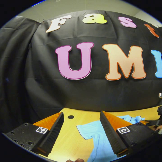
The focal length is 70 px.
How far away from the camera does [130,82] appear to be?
414 mm

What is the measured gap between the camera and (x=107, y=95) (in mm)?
478

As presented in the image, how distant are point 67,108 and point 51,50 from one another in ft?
1.99

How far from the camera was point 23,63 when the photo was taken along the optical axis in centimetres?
55.1

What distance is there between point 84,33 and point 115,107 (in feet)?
2.42

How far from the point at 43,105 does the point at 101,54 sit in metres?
0.73

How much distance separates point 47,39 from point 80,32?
0.34 meters

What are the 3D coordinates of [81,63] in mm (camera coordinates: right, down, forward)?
(-1, -136, 488)

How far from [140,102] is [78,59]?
0.63 m

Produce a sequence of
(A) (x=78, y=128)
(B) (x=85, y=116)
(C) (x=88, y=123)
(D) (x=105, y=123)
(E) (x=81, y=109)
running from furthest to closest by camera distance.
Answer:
1. (E) (x=81, y=109)
2. (B) (x=85, y=116)
3. (C) (x=88, y=123)
4. (A) (x=78, y=128)
5. (D) (x=105, y=123)

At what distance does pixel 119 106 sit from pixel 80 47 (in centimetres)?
58.3

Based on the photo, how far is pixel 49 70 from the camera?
0.55 meters

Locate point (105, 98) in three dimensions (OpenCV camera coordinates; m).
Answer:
(0.179, 0.144, 0.487)

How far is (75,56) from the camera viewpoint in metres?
0.49

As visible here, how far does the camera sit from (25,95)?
0.60 meters

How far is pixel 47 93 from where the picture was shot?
0.60m

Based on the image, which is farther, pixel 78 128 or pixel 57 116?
pixel 78 128

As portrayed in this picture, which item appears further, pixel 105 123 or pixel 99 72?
pixel 99 72

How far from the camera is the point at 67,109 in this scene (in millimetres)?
591

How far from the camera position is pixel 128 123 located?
0.08m

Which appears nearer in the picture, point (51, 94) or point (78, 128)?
point (78, 128)

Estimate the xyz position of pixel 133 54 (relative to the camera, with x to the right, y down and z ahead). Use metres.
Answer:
(0.384, -0.225, 0.387)

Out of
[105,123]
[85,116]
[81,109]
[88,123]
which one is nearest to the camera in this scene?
[105,123]
